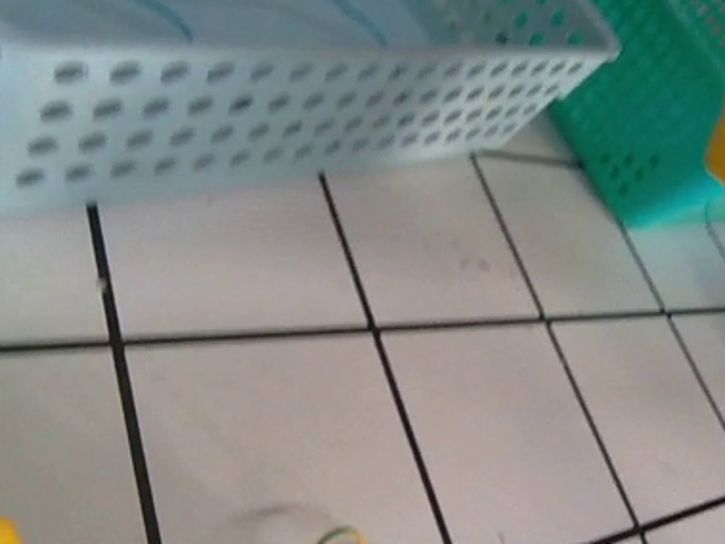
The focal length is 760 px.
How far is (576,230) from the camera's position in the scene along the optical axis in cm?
40.8

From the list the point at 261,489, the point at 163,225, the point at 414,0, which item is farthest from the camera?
the point at 414,0

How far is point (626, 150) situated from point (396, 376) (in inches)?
8.25

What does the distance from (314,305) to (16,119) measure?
12.5cm

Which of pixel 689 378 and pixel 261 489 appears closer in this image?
pixel 261 489

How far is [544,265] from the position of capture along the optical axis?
1.232ft

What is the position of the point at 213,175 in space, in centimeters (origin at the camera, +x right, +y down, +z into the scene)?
(-5.4, -3.5, 27.7)

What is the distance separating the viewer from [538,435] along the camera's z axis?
310 millimetres

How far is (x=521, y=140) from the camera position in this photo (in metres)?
0.427

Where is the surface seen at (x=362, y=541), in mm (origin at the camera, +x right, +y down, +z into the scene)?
(0, 87, 244)

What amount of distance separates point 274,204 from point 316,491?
0.116 m

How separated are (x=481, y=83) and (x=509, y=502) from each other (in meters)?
0.168

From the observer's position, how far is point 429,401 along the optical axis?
0.291 metres

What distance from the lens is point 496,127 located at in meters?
0.371

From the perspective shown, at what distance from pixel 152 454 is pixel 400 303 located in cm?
12.3

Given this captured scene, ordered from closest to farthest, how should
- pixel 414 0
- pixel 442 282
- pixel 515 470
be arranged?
1. pixel 515 470
2. pixel 442 282
3. pixel 414 0

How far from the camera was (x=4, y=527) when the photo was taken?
0.092m

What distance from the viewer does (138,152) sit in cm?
24.0

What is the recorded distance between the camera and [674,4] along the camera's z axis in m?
0.361

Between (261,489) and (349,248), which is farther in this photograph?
(349,248)

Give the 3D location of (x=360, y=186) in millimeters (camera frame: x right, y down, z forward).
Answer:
(-1, -38, 336)

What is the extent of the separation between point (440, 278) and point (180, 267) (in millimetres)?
118
